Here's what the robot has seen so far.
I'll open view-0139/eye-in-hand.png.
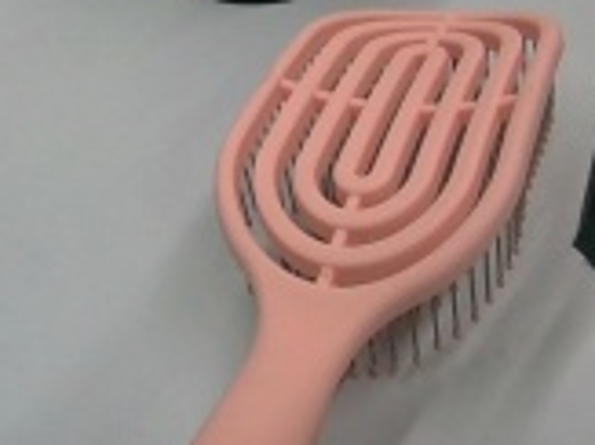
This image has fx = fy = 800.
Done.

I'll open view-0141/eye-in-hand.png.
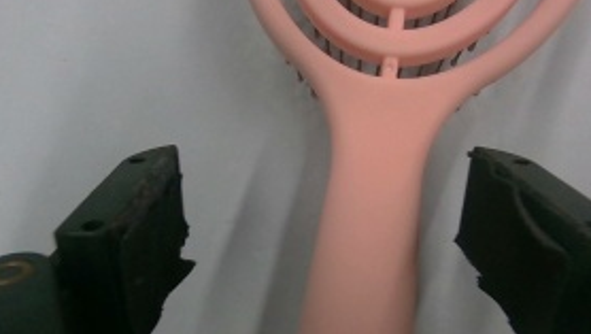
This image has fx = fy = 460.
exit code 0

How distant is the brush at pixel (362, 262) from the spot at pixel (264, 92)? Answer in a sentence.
The brush at pixel (362, 262) lies at a distance from the spot at pixel (264, 92) of about 6.2 centimetres.

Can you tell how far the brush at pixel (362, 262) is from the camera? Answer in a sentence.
The range from the camera to the brush at pixel (362, 262) is 8.5 centimetres.

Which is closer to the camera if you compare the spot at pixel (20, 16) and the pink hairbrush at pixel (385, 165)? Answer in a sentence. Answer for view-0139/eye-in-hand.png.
Measured from the camera, the closer of the spot at pixel (20, 16) and the pink hairbrush at pixel (385, 165) is the pink hairbrush at pixel (385, 165).

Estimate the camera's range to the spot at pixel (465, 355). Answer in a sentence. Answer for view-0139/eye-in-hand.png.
From the lens, the spot at pixel (465, 355) is about 19.0 centimetres away.

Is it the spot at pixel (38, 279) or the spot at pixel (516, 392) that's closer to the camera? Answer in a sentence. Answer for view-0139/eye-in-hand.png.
Of the spot at pixel (38, 279) and the spot at pixel (516, 392), the one in front from the camera's view is the spot at pixel (516, 392).

